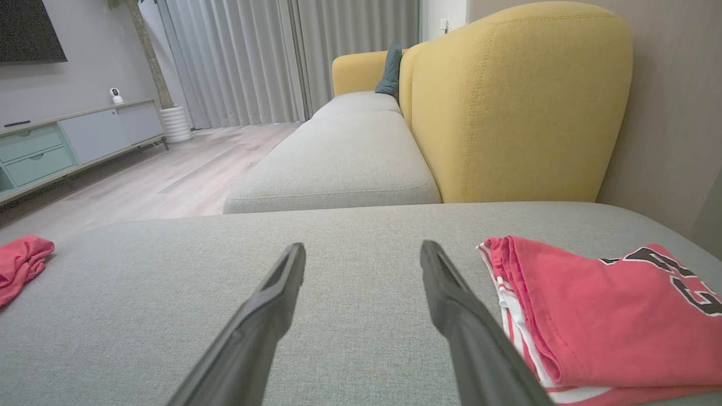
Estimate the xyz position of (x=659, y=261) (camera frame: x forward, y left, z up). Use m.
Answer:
(0.270, -0.297, -0.057)

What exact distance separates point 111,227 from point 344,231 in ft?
1.637

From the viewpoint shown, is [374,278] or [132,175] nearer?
[374,278]

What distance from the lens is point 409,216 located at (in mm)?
463

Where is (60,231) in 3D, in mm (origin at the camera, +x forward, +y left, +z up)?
(1427, 1590, -144)

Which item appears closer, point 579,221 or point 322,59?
point 579,221

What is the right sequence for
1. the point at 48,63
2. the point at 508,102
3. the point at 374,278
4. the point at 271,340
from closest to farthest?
the point at 271,340, the point at 374,278, the point at 508,102, the point at 48,63

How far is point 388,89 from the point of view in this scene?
236.7 centimetres

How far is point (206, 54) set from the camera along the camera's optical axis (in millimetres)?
3605

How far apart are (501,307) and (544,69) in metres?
0.441

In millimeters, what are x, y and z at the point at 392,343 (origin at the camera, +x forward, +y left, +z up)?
(245, -29, -126)

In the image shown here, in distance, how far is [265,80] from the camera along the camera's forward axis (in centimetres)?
368.7

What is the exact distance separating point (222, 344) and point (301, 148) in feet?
3.073

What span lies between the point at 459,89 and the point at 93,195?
7.859 feet

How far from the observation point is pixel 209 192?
1.717 meters

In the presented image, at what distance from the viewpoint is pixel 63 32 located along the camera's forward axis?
2.300 metres

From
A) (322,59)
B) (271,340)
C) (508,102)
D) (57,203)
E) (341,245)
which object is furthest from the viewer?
(322,59)

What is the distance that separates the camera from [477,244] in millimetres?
368

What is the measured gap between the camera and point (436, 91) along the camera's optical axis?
0.823 m

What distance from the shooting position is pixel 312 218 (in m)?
0.485

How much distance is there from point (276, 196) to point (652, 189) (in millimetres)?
759

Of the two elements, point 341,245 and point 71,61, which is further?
point 71,61

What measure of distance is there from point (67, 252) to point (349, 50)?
360.4cm
